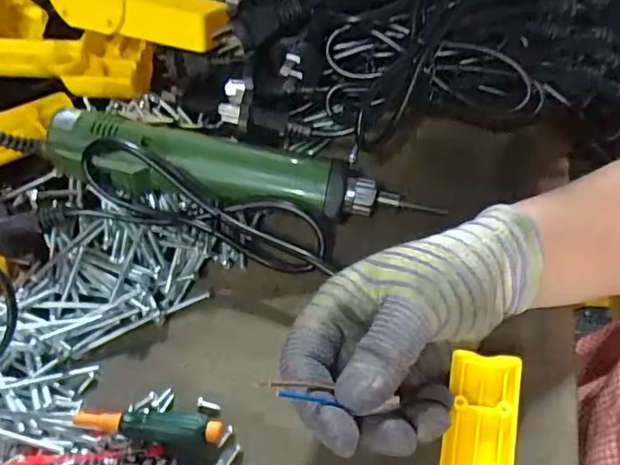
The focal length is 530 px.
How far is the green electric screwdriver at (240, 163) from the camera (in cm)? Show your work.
Edges: (48, 130), (442, 213)
Physical span across the line of sight ≈ 25.4 cm
Span in pixels = √((442 − 48)² + (213 − 130)²) = 403 px
Distance = focal length × physical span / span in pixels = 530 × 25.4 / 403 = 33.4 cm
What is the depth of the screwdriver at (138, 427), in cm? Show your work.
Edges: (75, 425), (224, 430)
Physical span across the line of sight ≈ 7.9 cm
Span in pixels = √((224 − 75)² + (430 − 425)²) = 149 px
Distance = focal length × physical span / span in pixels = 530 × 7.9 / 149 = 28.1 cm
